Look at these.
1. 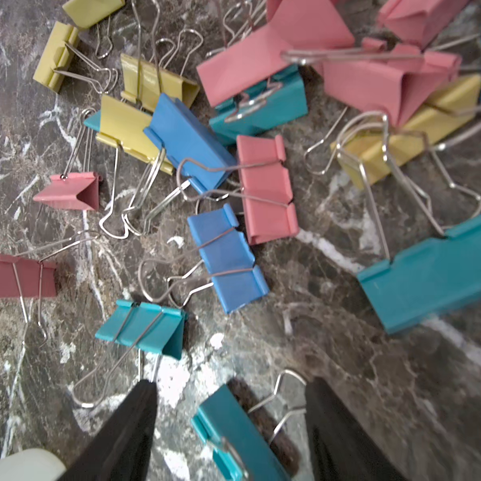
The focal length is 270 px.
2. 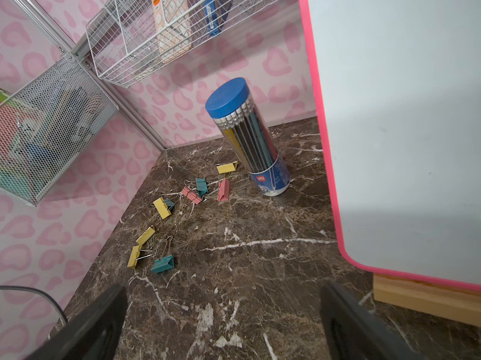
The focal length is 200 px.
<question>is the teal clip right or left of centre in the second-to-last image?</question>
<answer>left</answer>
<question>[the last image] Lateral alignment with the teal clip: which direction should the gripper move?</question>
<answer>left</answer>
